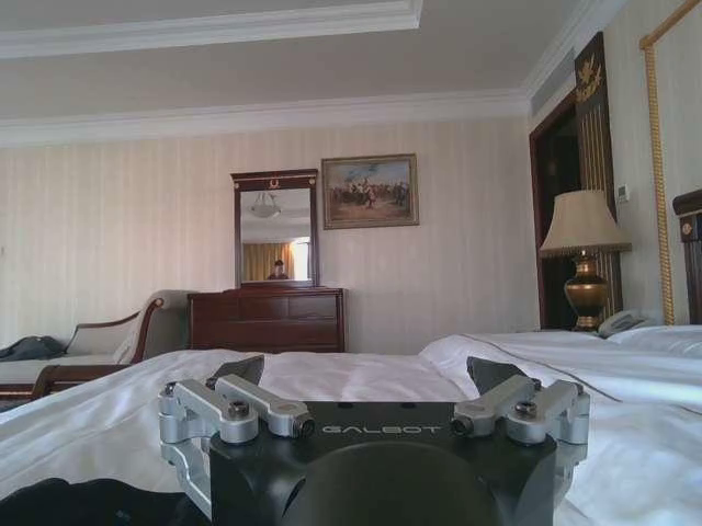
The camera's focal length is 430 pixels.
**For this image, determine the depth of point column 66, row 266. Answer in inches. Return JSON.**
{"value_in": 147.1}

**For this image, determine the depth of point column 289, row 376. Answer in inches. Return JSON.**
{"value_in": 43.8}

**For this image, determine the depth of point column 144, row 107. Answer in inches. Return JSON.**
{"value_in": 142.9}

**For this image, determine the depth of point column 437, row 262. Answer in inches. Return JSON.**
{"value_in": 139.6}

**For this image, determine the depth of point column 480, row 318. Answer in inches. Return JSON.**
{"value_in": 137.4}

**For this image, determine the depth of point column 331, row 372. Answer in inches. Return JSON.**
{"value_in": 46.5}

